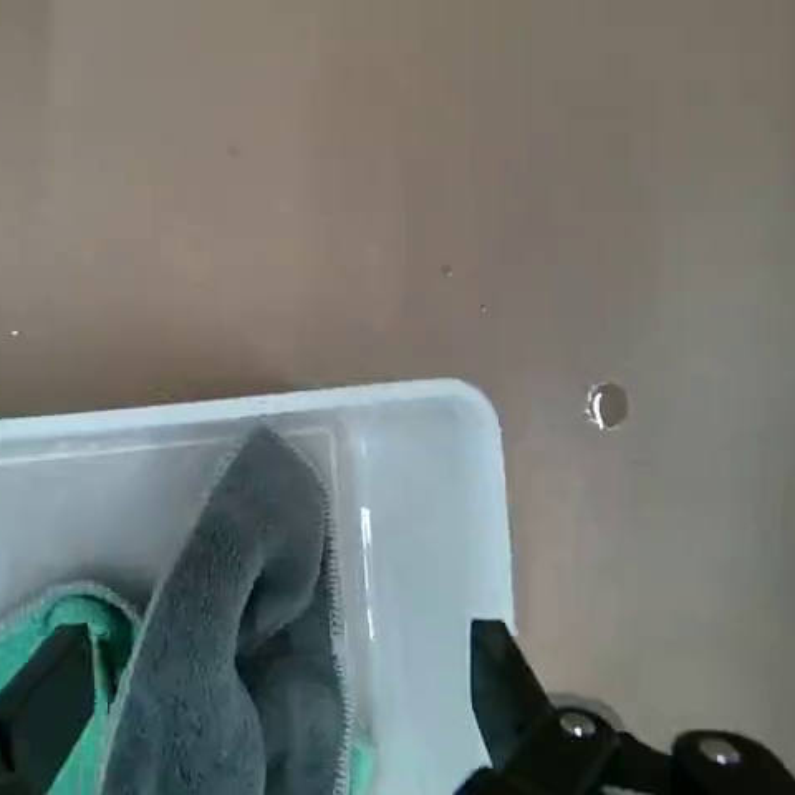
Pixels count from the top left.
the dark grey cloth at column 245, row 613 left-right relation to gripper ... left
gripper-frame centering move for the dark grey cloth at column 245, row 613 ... left: 0.02 m; down: 0.02 m
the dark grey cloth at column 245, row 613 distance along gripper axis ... 0.05 m
